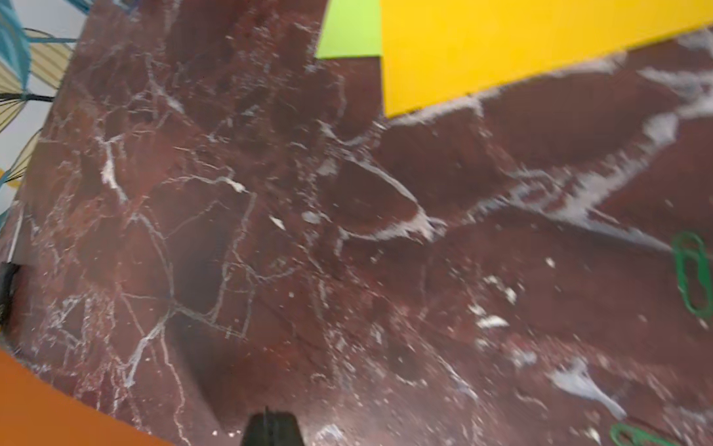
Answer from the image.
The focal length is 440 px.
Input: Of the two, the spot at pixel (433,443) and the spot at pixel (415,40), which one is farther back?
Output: The spot at pixel (415,40).
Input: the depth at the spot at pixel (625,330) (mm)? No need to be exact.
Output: 205 mm.
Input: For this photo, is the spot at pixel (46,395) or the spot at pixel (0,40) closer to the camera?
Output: The spot at pixel (46,395).
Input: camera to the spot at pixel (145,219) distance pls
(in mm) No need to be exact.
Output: 377 mm.
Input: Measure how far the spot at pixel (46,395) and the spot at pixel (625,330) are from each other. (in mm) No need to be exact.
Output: 287 mm.
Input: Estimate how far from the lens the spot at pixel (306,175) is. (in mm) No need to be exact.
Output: 297 mm.
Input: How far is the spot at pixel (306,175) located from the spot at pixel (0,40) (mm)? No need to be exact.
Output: 574 mm.
